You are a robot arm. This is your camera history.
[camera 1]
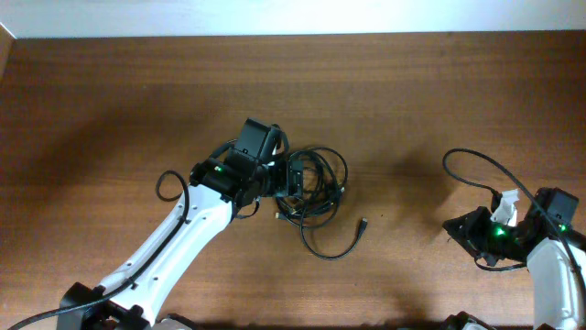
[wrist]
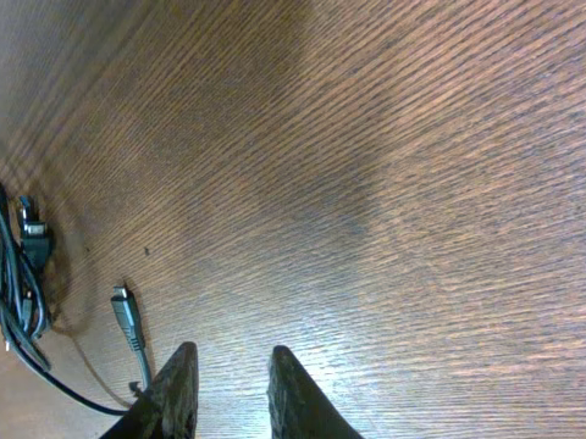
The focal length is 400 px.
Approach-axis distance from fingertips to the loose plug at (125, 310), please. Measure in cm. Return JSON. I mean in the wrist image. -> {"answer_cm": 13}
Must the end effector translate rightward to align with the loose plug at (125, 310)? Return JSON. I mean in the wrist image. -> {"answer": false}
